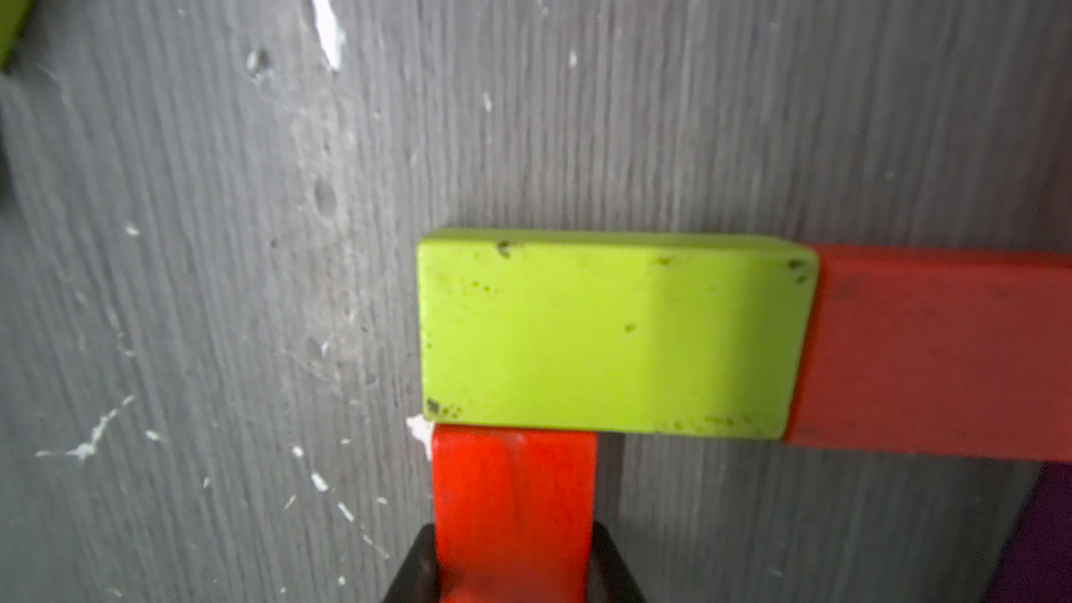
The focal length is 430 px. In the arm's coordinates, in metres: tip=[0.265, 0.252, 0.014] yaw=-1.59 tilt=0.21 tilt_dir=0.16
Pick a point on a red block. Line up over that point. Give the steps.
Red block: pixel (512, 480)
Where the gripper would land: (520, 544)
Error right in the picture ~ -0.001 m
Error up in the picture ~ 0.026 m
Picture right, in the arm's axes = (cos(yaw), sin(yaw)) = (cos(-1.59), sin(-1.59)) = (-0.019, -1.000)
Picture up, in the arm's axes = (-sin(yaw), cos(yaw)) = (1.000, -0.019)
Move = error right * picture right + error up * picture up = -0.001 * (-0.019, -1.000) + 0.026 * (1.000, -0.019) = (0.026, 0.001) m
Target = tip + move = (0.265, 0.252) + (0.026, 0.001) = (0.291, 0.253) m
Distance to move = sqrt(0.026**2 + 0.001**2) = 0.026 m
Already lined up (within 0.02 m)? 0.026 >= 0.02, so no
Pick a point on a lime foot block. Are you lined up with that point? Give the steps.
Lime foot block: pixel (590, 332)
Where the gripper would land: (520, 544)
Error right in the picture ~ 0.010 m
Error up in the picture ~ 0.051 m
Picture right, in the arm's axes = (cos(yaw), sin(yaw)) = (cos(-1.59), sin(-1.59)) = (-0.019, -1.000)
Picture up, in the arm's axes = (-sin(yaw), cos(yaw)) = (1.000, -0.019)
Move = error right * picture right + error up * picture up = 0.010 * (-0.019, -1.000) + 0.051 * (1.000, -0.019) = (0.051, -0.011) m
Target = tip + move = (0.265, 0.252) + (0.051, -0.011) = (0.316, 0.241) m
Distance to move = sqrt(0.051**2 + (-0.011)**2) = 0.052 m
Lined up (within 0.02 m)? 0.052 >= 0.02, so no
